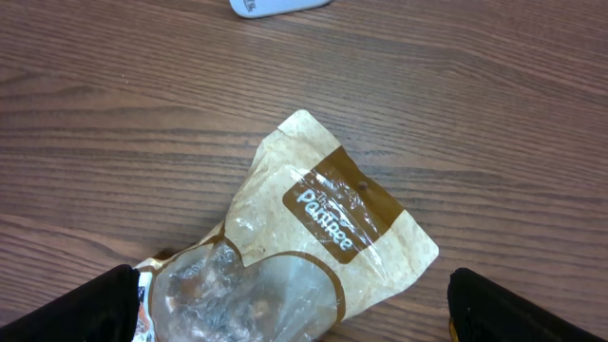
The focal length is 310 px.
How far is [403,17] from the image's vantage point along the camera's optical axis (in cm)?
26.6

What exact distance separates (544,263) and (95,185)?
380mm

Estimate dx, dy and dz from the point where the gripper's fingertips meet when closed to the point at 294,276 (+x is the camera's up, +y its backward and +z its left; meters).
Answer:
(-0.043, -0.127, 0.004)

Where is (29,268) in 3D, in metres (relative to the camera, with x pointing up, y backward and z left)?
(-0.080, -0.248, 0.221)

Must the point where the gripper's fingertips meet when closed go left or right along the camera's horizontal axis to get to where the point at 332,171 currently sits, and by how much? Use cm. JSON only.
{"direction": "right", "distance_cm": 2.2}

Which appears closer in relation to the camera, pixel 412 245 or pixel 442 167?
pixel 412 245

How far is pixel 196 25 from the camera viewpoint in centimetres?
26.3

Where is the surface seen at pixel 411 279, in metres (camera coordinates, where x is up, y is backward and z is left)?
(-0.081, -0.224, -0.081)

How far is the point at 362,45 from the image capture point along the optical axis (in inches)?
10.40

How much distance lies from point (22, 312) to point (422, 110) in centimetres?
36.7

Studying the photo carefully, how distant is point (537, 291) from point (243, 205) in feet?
0.83

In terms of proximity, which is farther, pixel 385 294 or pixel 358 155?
pixel 358 155

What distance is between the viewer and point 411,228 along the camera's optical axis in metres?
0.23

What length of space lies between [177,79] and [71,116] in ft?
0.31

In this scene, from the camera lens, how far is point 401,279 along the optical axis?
0.22 metres

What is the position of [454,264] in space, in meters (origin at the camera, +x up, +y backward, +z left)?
(-0.079, -0.255, -0.127)

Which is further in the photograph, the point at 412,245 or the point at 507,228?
the point at 507,228

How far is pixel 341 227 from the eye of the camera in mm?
223

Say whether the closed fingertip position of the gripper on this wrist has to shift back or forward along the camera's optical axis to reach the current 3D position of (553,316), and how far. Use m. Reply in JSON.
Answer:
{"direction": "back", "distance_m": 0.030}

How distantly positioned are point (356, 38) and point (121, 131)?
0.21 m

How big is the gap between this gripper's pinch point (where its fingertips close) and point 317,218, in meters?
0.13

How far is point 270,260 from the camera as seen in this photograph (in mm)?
220

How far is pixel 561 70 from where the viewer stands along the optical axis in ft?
0.87

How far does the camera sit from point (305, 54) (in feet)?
0.86

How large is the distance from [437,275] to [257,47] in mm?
243
